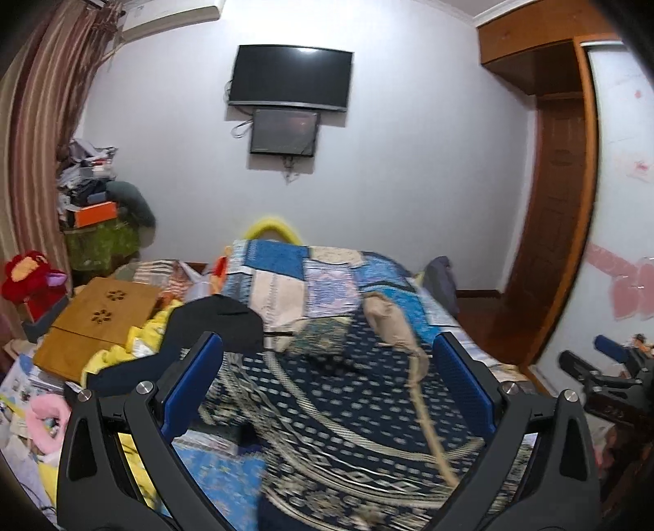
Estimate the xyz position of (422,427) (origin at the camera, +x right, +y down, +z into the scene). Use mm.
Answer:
(148, 253, 306)

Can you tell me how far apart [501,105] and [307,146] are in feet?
5.545

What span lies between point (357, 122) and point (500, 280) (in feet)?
6.319

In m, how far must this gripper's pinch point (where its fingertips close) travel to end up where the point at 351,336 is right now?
0.396

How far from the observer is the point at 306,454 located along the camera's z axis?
263mm

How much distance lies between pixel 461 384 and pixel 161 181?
5.928 feet

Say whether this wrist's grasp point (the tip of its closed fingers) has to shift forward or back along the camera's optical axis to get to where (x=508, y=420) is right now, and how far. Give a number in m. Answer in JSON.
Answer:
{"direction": "back", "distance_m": 0.079}

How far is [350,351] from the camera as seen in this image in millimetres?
450

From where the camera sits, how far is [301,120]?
127.5 centimetres

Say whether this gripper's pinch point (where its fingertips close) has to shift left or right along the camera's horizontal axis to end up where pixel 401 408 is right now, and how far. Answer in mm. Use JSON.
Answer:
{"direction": "right", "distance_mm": 123}

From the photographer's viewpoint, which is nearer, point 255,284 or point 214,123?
point 255,284

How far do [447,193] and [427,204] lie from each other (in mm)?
191

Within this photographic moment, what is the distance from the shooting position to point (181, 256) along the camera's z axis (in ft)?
5.093

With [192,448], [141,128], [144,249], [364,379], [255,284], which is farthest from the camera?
[144,249]

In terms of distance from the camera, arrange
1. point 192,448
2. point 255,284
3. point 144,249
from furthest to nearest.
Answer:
point 144,249
point 255,284
point 192,448

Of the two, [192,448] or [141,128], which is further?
[141,128]

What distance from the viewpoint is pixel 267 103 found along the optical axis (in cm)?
121.1

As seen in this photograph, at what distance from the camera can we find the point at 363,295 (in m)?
0.690

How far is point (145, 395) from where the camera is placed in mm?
62

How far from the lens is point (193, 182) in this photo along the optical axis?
4.543 ft

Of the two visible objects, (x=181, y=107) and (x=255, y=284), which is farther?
(x=181, y=107)

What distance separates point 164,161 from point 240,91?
0.672 metres

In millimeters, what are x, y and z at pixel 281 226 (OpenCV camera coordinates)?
(-287, -235, 1556)

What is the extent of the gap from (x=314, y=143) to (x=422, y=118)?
2.531 feet

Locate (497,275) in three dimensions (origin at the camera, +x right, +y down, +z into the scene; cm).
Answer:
(162.6, 10.8, 199.0)

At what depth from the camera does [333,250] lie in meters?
0.996

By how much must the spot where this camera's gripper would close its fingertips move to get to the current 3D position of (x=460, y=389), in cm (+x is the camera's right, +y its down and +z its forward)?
(5.6, 1.8, -4.6)
